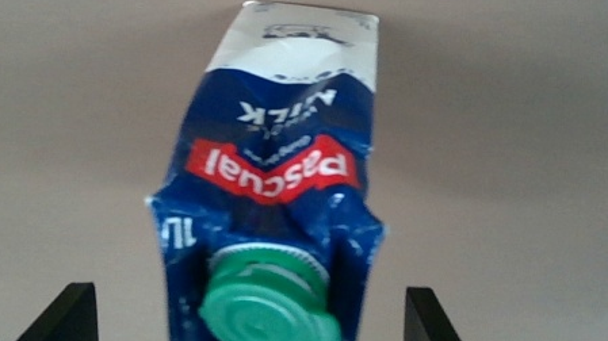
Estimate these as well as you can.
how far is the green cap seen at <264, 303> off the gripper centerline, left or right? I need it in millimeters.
Around 4 mm right.
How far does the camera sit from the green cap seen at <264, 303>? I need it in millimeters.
Estimated at 123 mm.
